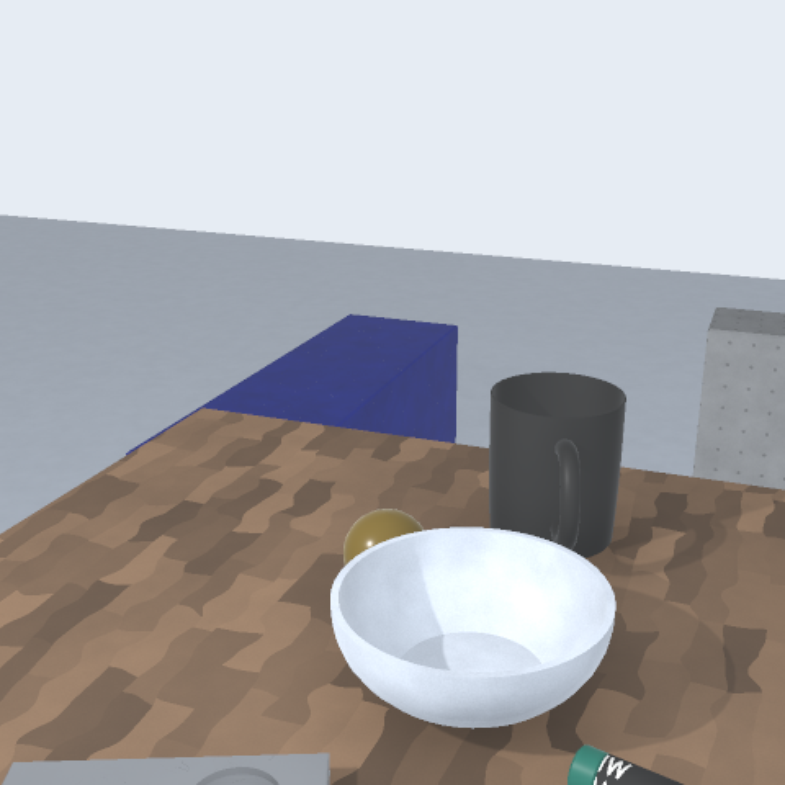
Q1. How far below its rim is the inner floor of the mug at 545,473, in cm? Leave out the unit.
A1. 8

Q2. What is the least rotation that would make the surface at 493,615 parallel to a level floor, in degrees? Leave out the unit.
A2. 40

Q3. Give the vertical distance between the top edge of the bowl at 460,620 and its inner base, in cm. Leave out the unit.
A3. 4

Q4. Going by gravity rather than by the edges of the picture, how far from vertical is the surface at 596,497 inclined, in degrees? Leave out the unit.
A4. 2

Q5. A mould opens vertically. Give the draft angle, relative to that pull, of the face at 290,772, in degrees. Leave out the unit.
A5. 90

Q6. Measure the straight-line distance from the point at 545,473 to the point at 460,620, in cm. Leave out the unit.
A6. 9

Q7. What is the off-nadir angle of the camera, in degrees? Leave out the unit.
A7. 70

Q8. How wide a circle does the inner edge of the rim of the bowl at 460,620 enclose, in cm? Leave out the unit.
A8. 11

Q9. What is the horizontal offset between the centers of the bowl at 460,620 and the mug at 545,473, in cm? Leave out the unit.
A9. 15

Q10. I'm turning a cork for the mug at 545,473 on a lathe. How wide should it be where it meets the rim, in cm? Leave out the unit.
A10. 7

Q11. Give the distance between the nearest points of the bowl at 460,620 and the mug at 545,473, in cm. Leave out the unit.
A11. 3

